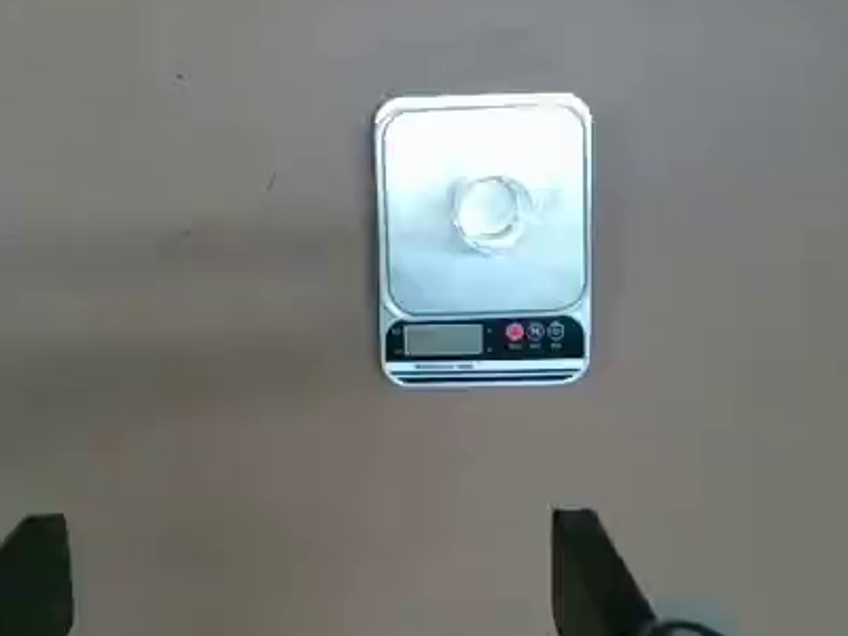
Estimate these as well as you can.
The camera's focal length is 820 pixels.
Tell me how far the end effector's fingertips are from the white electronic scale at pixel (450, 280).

The white electronic scale at pixel (450, 280) is 16.2 in away.

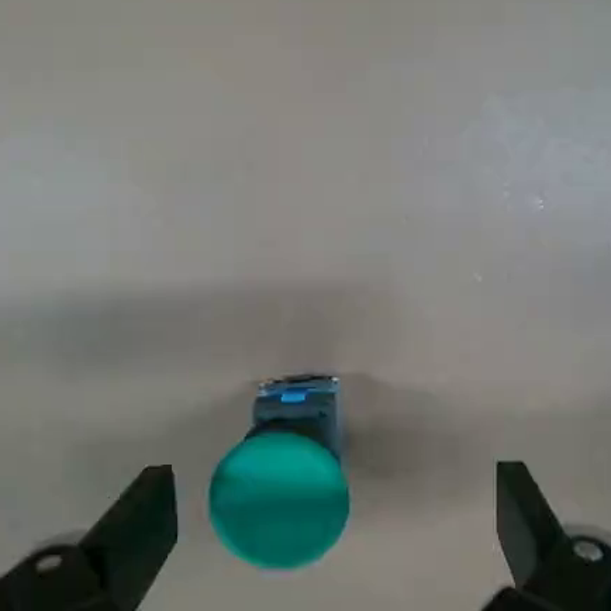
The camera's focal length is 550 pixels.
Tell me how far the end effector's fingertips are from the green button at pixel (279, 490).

The green button at pixel (279, 490) is 0.7 in away.

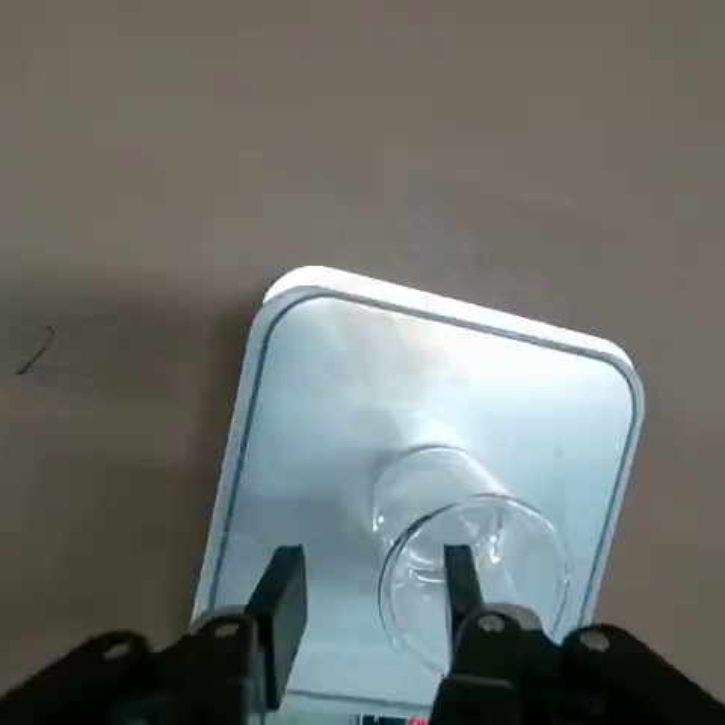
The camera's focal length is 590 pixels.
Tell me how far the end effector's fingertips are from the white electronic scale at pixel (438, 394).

The white electronic scale at pixel (438, 394) is 2.5 in away.

